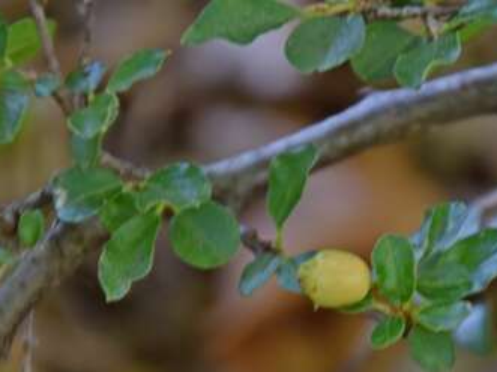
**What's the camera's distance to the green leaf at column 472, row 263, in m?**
Approximately 0.496 metres.

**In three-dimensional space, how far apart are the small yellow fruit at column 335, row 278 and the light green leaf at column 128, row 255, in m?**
Approximately 0.045 metres.

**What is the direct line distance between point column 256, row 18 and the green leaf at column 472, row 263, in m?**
Approximately 0.072 metres.

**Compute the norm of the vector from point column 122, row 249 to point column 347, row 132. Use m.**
Approximately 0.124 metres.

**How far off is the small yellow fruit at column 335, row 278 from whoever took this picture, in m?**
Approximately 0.481 metres.

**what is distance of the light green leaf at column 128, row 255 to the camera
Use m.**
Approximately 0.482 metres.

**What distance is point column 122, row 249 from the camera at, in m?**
Approximately 0.482 metres.

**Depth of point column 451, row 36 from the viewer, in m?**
Approximately 0.475 metres.

